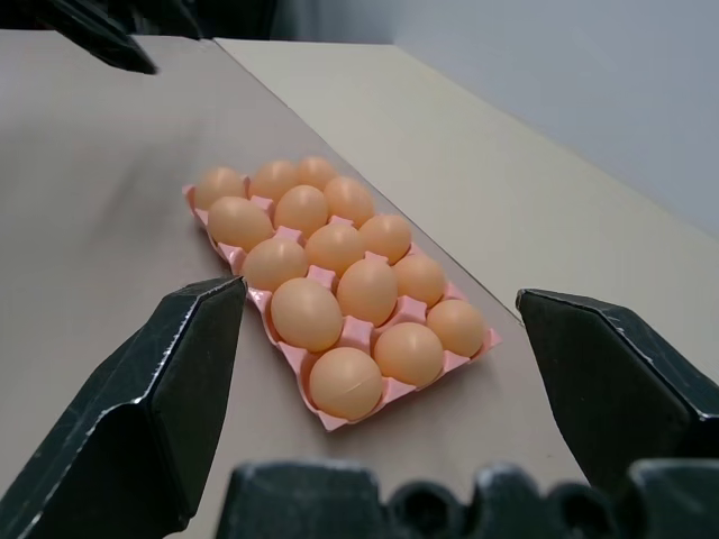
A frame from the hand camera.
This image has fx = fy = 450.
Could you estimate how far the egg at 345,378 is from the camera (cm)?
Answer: 23.2
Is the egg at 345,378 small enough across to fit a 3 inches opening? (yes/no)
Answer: yes
